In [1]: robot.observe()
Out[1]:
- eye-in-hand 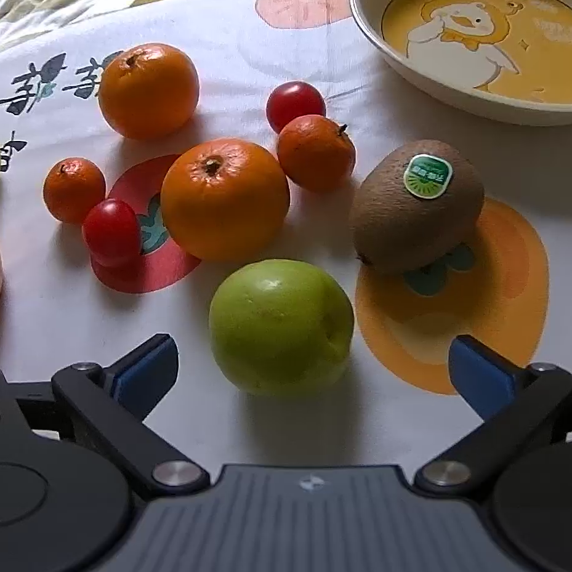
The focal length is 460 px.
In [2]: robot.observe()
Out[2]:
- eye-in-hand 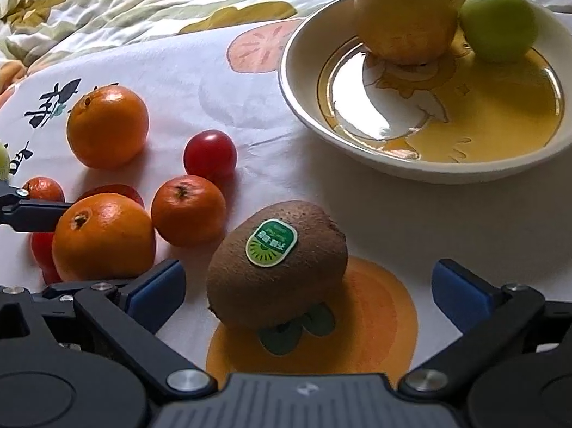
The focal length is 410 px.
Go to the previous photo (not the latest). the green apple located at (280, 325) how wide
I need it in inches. About 2.0 inches, judging by the image.
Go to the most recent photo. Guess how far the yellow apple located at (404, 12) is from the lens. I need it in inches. Roughly 9.2 inches from the viewpoint.
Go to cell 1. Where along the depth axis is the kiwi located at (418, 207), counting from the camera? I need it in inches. Depth: 7.0 inches.
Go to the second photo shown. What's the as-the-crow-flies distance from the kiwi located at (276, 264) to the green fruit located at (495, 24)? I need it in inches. It's about 7.8 inches.
